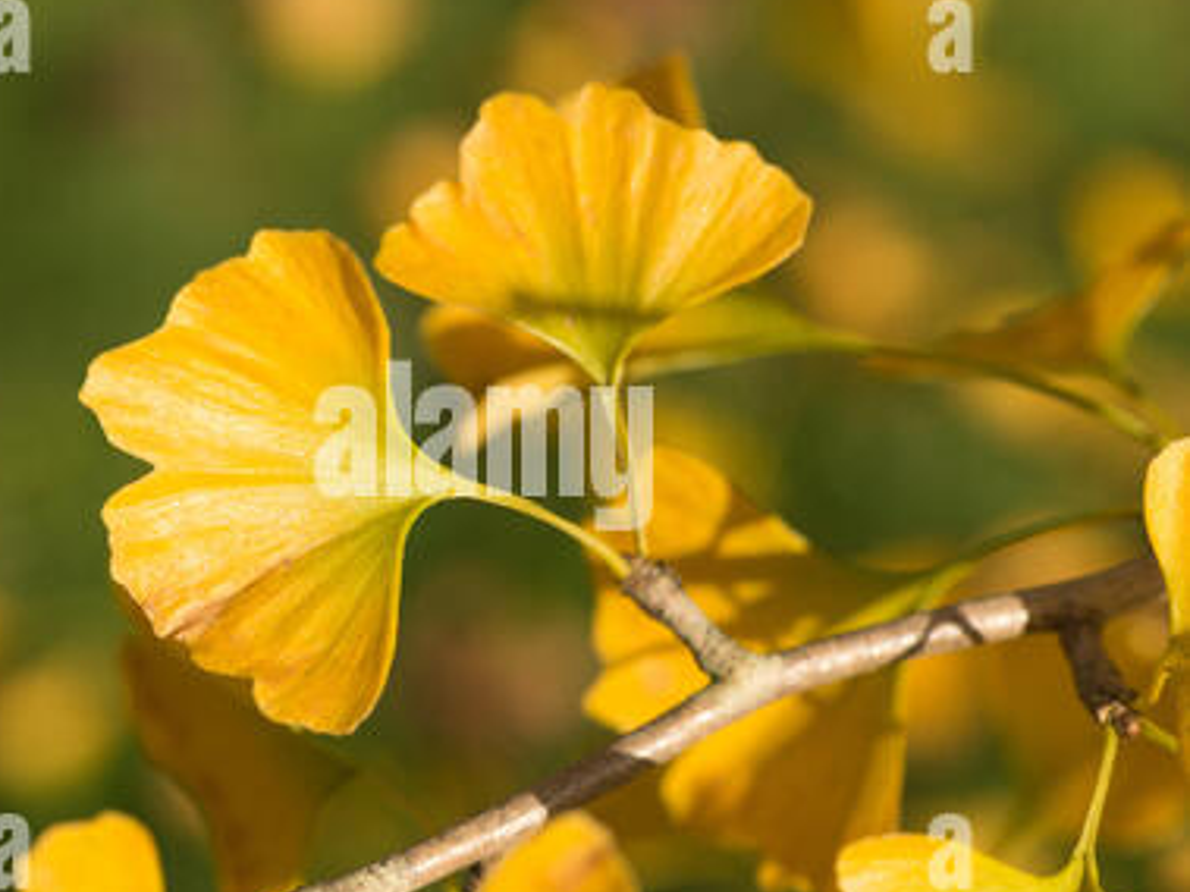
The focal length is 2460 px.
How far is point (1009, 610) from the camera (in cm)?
29.0
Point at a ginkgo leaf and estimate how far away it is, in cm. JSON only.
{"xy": [265, 478], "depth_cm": 28.2}
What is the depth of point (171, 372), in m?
0.279
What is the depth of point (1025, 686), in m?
0.349
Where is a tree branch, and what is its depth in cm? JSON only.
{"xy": [717, 717], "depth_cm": 28.0}
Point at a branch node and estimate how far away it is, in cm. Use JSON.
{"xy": [682, 617], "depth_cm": 28.4}
